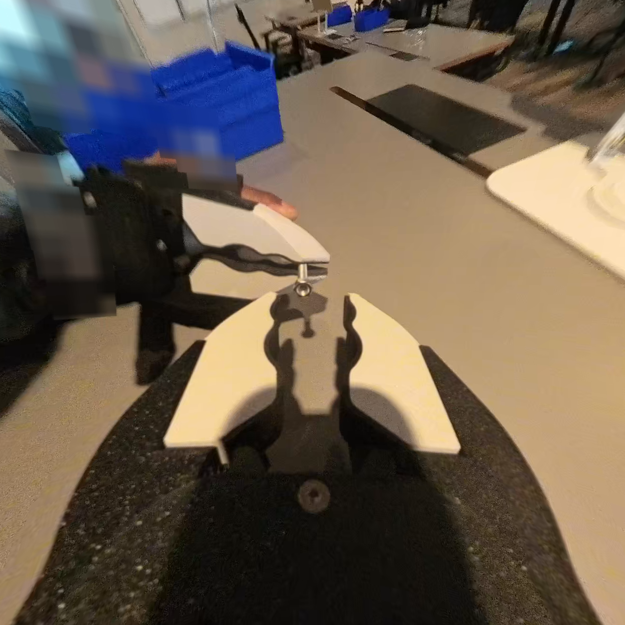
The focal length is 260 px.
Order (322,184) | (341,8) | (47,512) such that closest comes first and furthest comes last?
1. (47,512)
2. (322,184)
3. (341,8)

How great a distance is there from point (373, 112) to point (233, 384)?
0.552 metres

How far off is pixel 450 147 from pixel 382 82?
283 mm

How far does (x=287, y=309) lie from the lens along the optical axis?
0.778ft

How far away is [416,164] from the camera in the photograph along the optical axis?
0.332 m

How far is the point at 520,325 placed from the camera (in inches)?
7.67

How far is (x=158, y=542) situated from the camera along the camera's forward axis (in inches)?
1.68

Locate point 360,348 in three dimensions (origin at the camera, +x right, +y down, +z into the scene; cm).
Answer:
(1.6, 1.2, 8.9)

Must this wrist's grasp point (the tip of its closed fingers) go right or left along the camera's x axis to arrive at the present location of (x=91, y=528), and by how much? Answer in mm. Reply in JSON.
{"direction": "left", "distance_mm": 39}

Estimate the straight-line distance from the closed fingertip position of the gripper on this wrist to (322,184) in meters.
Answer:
0.255

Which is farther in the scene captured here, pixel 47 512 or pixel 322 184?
pixel 322 184

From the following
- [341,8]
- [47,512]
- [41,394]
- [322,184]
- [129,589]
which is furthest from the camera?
[341,8]

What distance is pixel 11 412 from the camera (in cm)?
22.1

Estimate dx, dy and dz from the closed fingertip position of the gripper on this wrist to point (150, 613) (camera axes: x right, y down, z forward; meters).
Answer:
(-0.022, 0.052, -0.107)

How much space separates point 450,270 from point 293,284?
148mm

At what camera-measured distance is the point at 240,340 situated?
9.1 cm

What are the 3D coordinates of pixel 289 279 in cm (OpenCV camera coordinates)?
(-1.5, -2.1, 16.9)

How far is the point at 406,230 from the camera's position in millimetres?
269

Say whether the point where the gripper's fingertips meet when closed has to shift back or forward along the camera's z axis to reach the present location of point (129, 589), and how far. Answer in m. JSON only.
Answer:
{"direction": "back", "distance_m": 0.105}

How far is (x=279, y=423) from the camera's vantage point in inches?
3.04

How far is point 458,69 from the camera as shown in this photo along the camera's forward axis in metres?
2.013

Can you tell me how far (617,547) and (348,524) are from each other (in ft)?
0.592

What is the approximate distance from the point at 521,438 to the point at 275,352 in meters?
0.159

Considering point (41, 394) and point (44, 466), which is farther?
point (41, 394)

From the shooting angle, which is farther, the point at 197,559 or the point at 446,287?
the point at 446,287

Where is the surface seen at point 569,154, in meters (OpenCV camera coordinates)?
(0.282, -0.174, 0.288)

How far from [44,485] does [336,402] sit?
0.211m
